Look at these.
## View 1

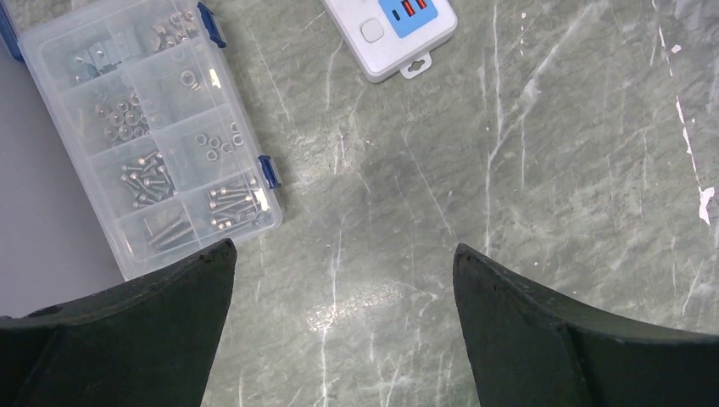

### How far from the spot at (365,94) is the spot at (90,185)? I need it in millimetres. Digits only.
229

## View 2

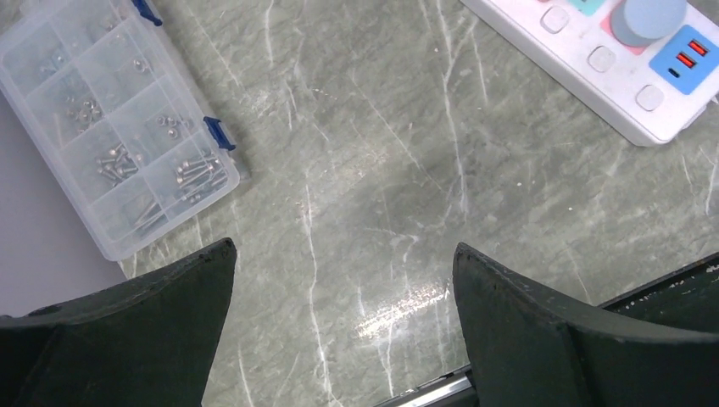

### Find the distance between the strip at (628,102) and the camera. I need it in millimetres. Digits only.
249

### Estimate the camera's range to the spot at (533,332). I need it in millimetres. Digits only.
79

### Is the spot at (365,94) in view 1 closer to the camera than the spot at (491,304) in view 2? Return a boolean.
False

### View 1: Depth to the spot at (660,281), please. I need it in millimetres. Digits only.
321

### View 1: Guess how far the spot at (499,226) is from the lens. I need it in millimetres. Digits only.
319

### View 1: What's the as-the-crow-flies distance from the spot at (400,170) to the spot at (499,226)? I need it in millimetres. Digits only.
100

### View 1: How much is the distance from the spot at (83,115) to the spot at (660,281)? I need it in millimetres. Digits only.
498

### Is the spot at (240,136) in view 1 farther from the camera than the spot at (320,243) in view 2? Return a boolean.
False

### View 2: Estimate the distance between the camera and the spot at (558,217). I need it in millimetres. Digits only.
292

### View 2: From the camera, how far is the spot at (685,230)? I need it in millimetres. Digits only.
280

